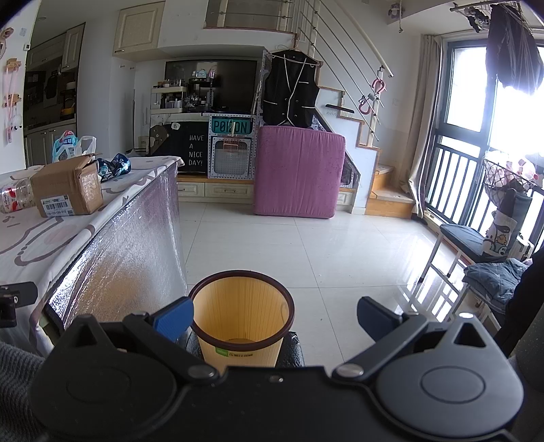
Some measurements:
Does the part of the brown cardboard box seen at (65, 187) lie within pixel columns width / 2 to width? no
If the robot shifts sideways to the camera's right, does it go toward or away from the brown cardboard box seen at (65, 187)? away from
